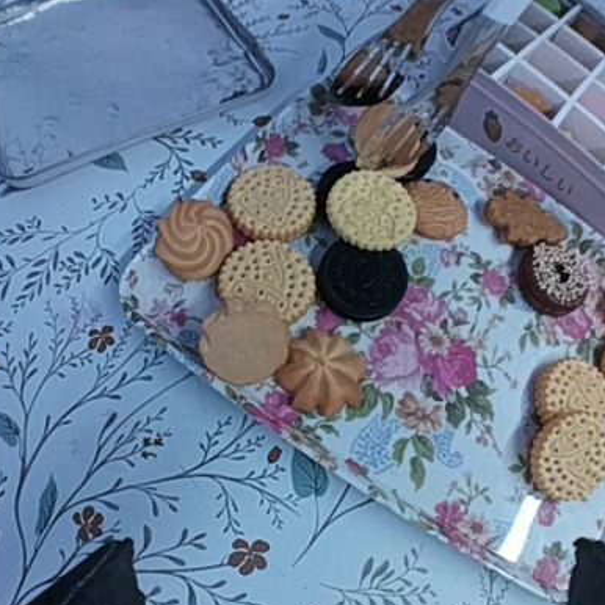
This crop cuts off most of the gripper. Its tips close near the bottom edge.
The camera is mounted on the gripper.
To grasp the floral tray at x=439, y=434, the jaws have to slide right.
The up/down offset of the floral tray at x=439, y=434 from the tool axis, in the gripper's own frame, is 0.082 m down.
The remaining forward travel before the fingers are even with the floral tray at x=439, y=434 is 0.144 m.
